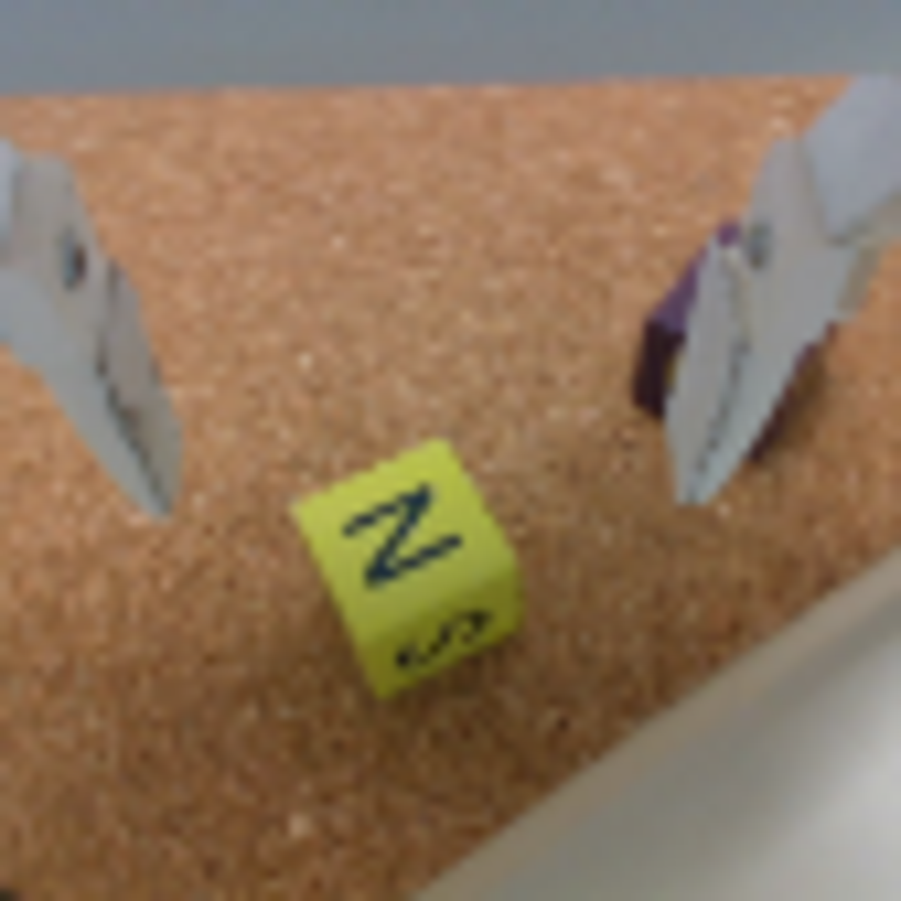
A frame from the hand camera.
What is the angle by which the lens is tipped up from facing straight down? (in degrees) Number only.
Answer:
32
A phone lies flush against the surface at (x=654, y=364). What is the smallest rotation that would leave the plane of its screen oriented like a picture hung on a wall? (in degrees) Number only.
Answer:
1
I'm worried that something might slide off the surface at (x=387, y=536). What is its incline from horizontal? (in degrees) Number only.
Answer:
1
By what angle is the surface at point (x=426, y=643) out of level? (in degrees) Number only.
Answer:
89
